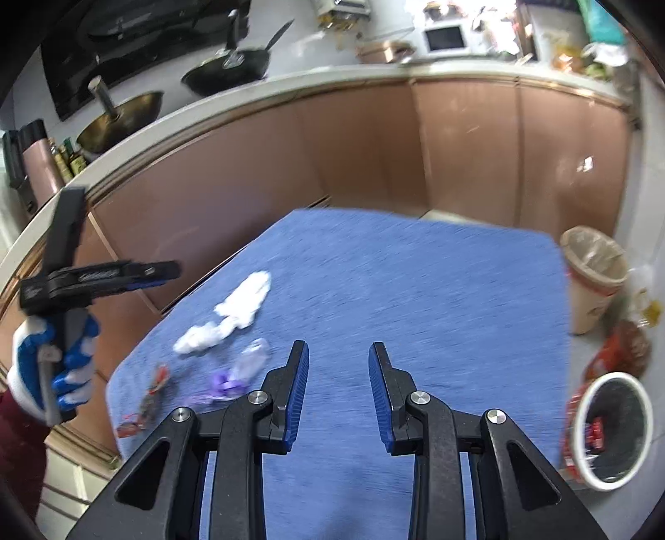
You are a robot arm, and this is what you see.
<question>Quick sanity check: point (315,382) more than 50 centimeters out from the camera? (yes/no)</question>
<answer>No</answer>
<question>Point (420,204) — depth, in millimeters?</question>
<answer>1088 millimeters or so.</answer>
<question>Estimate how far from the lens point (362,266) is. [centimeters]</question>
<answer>Point (362,266) sits about 35.6 centimeters away.</answer>
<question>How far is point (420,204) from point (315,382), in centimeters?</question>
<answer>About 104.2 centimeters.</answer>
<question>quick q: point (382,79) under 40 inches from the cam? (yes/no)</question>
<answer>Yes</answer>
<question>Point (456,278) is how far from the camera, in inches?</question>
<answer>Estimated at 11.5 inches.</answer>
